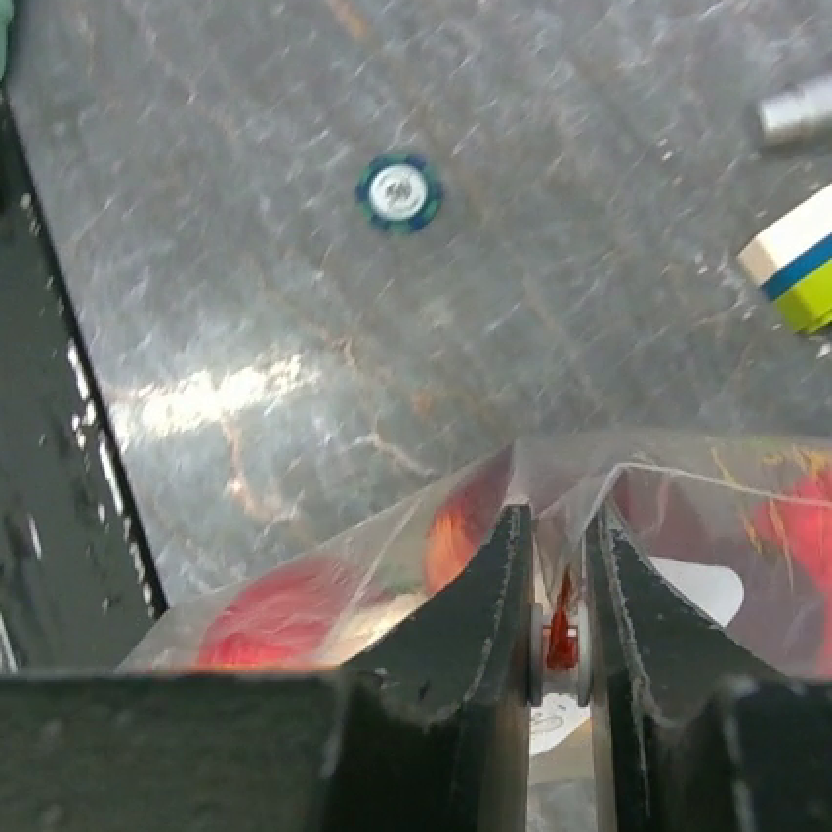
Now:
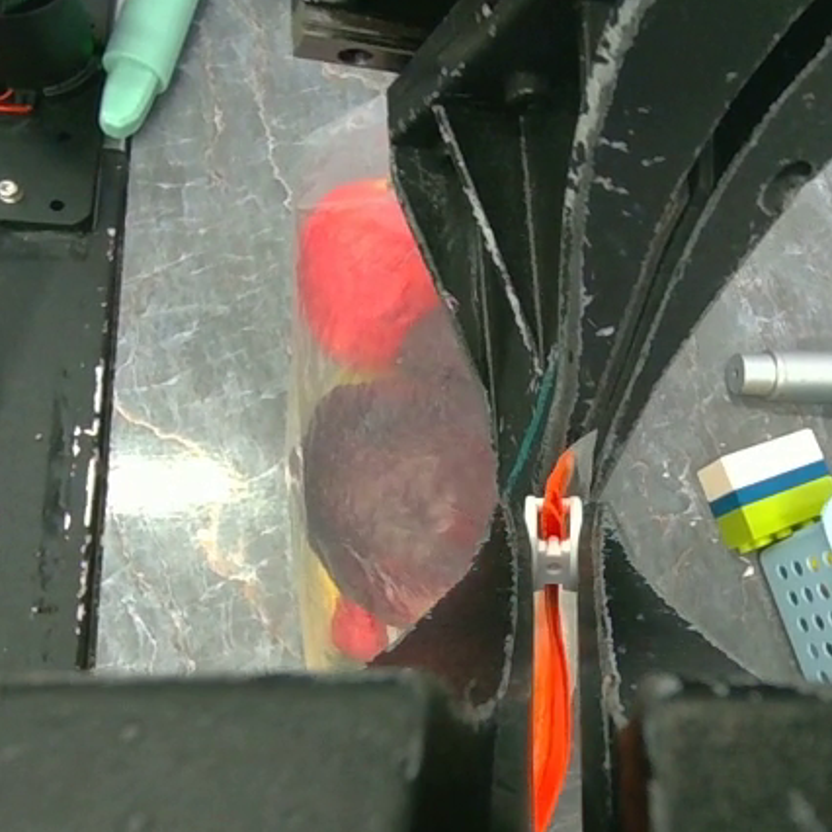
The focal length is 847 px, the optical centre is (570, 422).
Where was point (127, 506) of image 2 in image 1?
[152, 480]
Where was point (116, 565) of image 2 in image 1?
[162, 540]
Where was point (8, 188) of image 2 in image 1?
out of view
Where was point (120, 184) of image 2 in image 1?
[12, 144]
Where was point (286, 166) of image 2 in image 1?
[177, 57]
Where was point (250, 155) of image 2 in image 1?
[135, 57]
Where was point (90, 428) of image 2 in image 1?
[87, 415]
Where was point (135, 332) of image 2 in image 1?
[92, 303]
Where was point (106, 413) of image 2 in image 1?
[96, 395]
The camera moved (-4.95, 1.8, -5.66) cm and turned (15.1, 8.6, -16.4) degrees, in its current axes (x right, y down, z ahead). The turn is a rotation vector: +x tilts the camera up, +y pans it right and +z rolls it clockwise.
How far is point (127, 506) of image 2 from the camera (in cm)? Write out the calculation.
Same point in image 1: (152, 480)
Lens distortion: small
Without the rotation = (152, 480) rotated by (-15.1, -8.6, 16.4) degrees = (-72, 567)
Parallax in x = -72 − 127 = -199 px
Pixels from centre = -72 − 570 = -642 px
Depth = (focal length × move right − pixels from centre × move ahead) ÷ parallax = (847 × (-4.95) − (-642) × (-5.66)) ÷ (-199) = (-4192.65 − 3633.72) ÷ (-199) = -7826.37 ÷ (-199) = 39.3 cm
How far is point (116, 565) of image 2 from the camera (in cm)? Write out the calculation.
Same point in image 1: (162, 540)
Lens distortion: small
Without the rotation = (162, 540) rotated by (-15.1, -8.6, 16.4) degrees = (-93, 638)
Parallax in x = -93 − 116 = -209 px
Pixels from centre = -93 − 570 = -663 px
Depth = (focal length × move right − pixels from centre × move ahead) ÷ parallax = (847 × (-4.95) − (-663) × (-5.66)) ÷ (-209) = (-4192.65 − 3752.58) ÷ (-209) = -7945.23 ÷ (-209) = 38.0 cm
